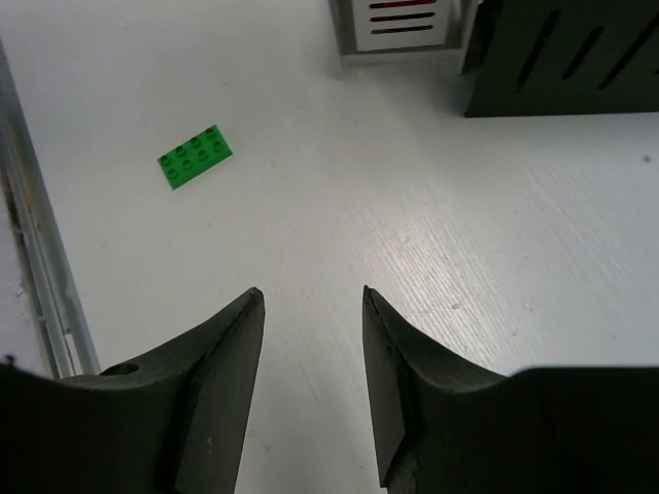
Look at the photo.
Measure longest side of the dark green lego. Reply in plain English.
=> I make the dark green lego about 0.063 m.
How wide does the hand have to open to take the dark green lego? Reply in plain English.
=> About 0.032 m, judging by the image.
